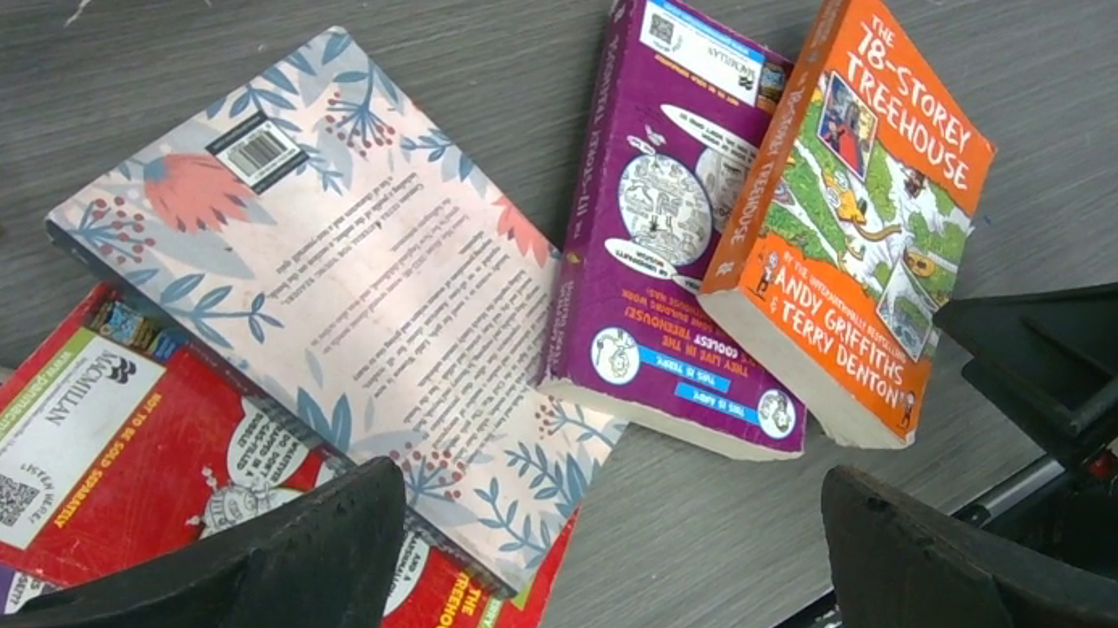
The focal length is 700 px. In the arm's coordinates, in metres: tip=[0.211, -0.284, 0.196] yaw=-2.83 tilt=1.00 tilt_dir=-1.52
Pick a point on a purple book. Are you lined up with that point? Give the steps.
Purple book: at (644, 362)
Spot straight below the gripper: (490, 462)
Offset right in the picture ≈ 0.062 m
Offset up in the picture ≈ 0.041 m
Picture right, in the arm's axes = (cos(yaw), sin(yaw)) = (cos(-2.83), sin(-2.83)) = (-0.952, -0.307)
Picture up, in the arm's axes = (-sin(yaw), cos(yaw)) = (0.307, -0.952)
Move = offset right · picture right + offset up · picture up = 0.062 · (-0.952, -0.307) + 0.041 · (0.307, -0.952) = (-0.046, -0.058) m
Target = tip + move = (0.211, -0.284) + (-0.046, -0.058) = (0.165, -0.342) m
Length of the move = √((-0.046)² + (-0.058)²) = 0.074 m
Lined up (within 0.02 m)? 0.074 ≥ 0.02, so no
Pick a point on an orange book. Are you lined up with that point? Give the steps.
Orange book: at (830, 281)
Spot straight below the gripper: (490, 462)
Offset right in the picture ≈ 0.145 m
Offset up in the picture ≈ 0.079 m
Picture right, in the arm's axes = (cos(yaw), sin(yaw)) = (cos(-2.83), sin(-2.83)) = (-0.952, -0.307)
Picture up, in the arm's axes = (-sin(yaw), cos(yaw)) = (0.307, -0.952)
Move = offset right · picture right + offset up · picture up = 0.145 · (-0.952, -0.307) + 0.079 · (0.307, -0.952) = (-0.114, -0.120) m
Target = tip + move = (0.211, -0.284) + (-0.114, -0.120) = (0.097, -0.404) m
Length of the move = √((-0.114)² + (-0.120)²) = 0.166 m
Lined up (within 0.02 m)? 0.166 ≥ 0.02, so no
